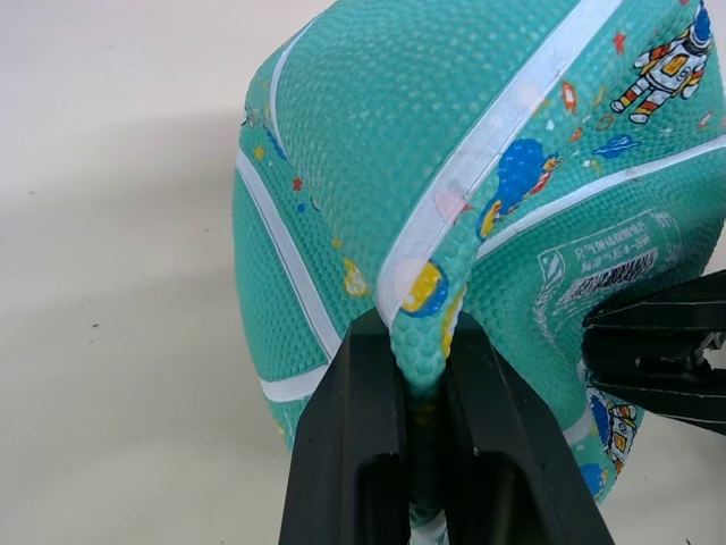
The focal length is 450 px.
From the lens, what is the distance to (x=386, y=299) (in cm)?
7.0

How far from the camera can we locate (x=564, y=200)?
12.8cm

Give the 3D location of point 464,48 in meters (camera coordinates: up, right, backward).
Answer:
(0.039, 0.018, -0.076)

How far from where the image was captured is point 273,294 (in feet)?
0.406

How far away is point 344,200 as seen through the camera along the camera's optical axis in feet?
0.267

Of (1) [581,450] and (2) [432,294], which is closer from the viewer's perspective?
(2) [432,294]

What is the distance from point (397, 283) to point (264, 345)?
69 millimetres

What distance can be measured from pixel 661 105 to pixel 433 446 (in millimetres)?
120

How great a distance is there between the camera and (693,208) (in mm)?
137

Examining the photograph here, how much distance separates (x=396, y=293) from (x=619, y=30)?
0.200 feet

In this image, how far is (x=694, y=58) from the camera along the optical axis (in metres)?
0.116

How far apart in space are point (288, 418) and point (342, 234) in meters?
0.063

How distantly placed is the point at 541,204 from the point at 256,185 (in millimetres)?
83

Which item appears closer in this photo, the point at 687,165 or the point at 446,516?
the point at 446,516

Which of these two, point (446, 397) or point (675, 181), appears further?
point (675, 181)

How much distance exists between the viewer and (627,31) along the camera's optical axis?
0.077m

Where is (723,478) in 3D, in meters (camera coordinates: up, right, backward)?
(-0.097, 0.169, -0.206)

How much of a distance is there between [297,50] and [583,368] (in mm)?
126

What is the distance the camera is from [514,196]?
7.1cm

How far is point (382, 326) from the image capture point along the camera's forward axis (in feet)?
0.252

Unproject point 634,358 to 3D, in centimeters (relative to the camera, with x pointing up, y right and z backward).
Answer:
(-2.6, 8.2, -13.3)
